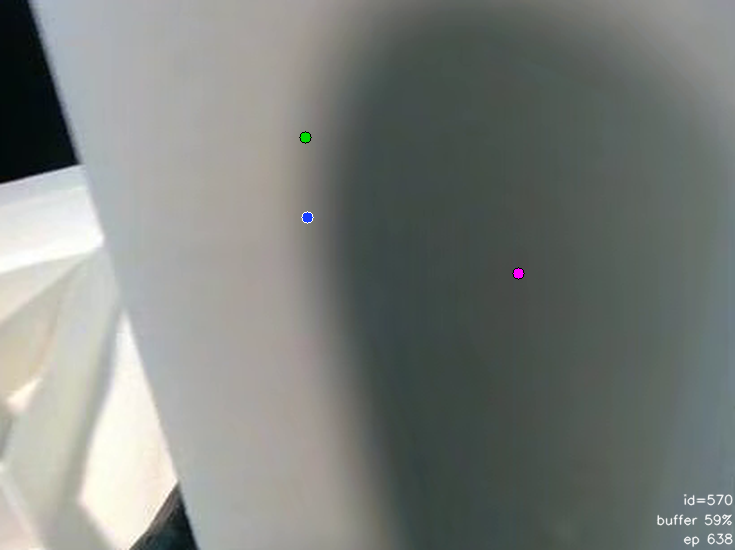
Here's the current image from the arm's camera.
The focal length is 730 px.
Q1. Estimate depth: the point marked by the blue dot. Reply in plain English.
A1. Somewhere near 4.6 cm.

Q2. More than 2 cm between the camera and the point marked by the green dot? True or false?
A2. true

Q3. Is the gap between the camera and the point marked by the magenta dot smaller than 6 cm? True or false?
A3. true

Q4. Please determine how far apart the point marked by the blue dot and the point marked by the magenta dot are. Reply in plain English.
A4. 1.4 cm

